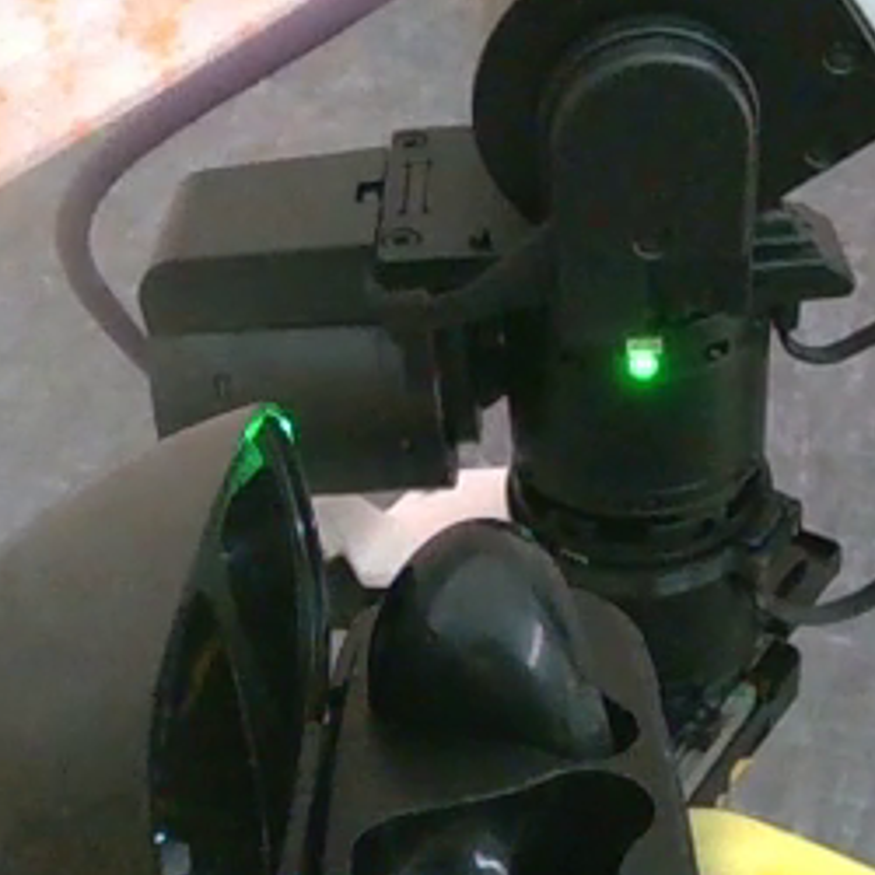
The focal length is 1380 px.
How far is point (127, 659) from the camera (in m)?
0.061
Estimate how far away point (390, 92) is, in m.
0.780
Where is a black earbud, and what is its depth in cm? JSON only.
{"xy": [477, 649], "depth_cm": 7.9}
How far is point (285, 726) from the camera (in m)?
0.080
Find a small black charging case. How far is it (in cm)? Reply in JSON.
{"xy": [166, 799], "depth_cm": 5.9}
